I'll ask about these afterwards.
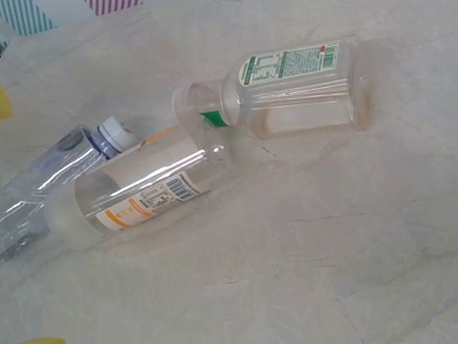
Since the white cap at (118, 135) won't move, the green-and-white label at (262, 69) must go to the left in the image to meet it.
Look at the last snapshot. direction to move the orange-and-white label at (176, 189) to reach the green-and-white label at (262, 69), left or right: right
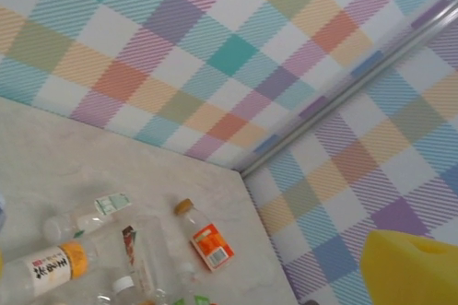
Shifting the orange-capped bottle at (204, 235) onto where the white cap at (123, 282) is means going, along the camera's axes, 13.3 cm left, 0.4 cm down and 19.6 cm back.
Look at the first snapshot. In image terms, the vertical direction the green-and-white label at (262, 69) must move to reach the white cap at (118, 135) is down.
